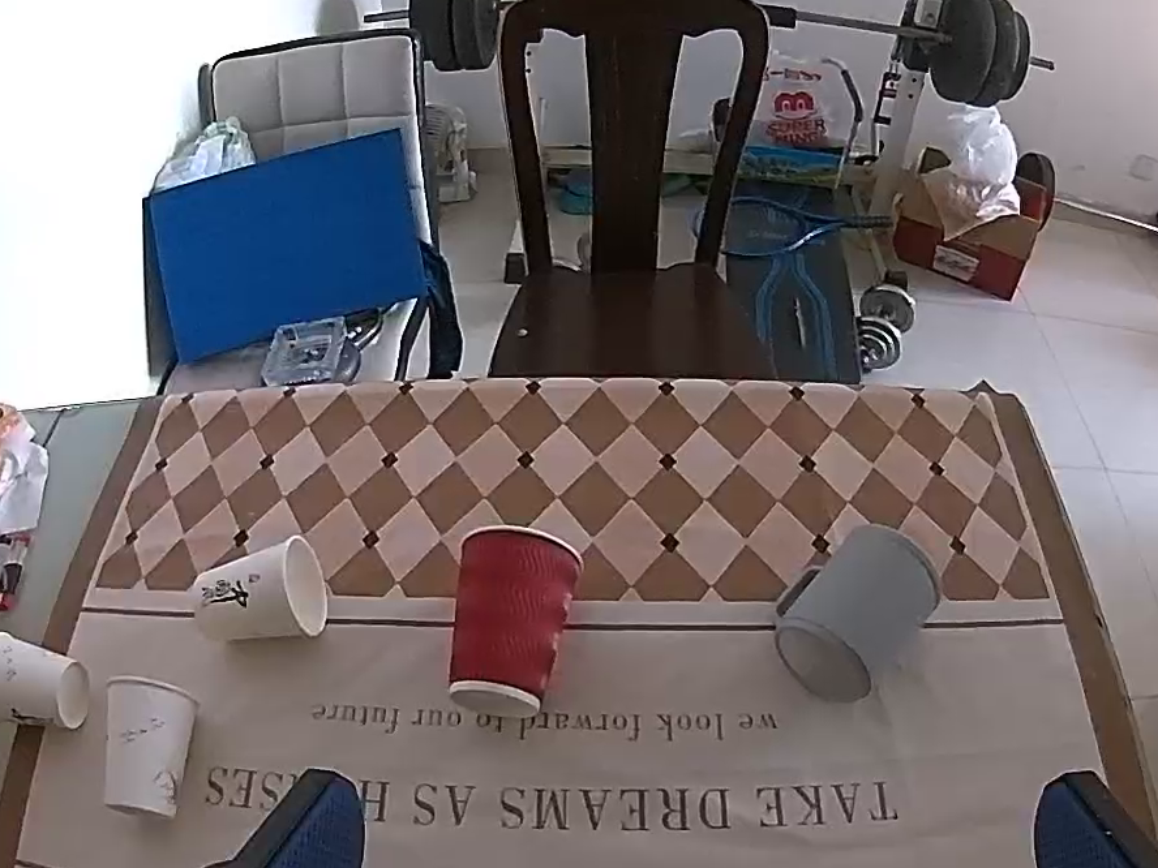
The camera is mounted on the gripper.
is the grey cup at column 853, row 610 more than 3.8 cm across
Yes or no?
yes

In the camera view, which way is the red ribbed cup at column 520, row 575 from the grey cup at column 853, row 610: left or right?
left

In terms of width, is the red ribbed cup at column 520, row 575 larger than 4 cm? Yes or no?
yes

